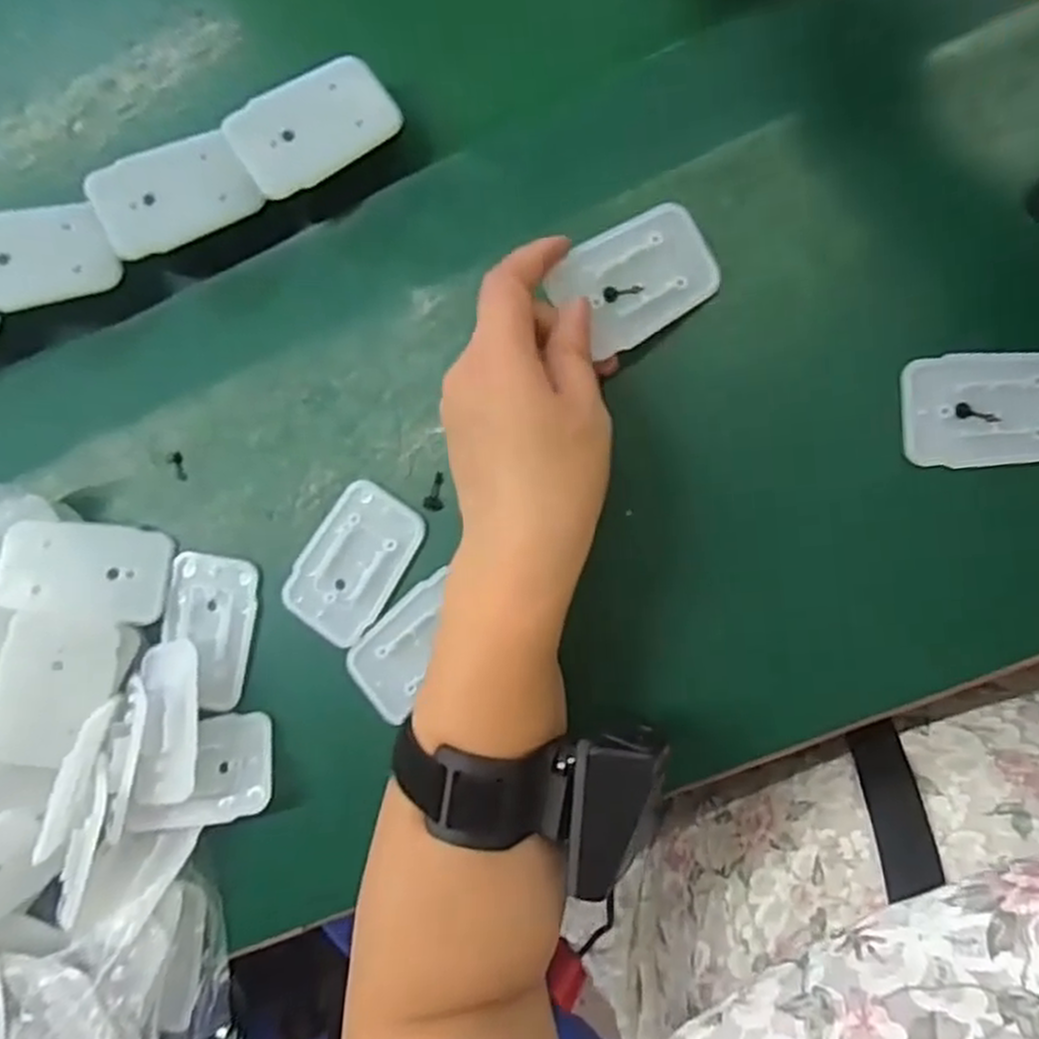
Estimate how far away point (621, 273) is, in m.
0.320
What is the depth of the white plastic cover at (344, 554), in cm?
34.7
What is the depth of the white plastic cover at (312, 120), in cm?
33.1
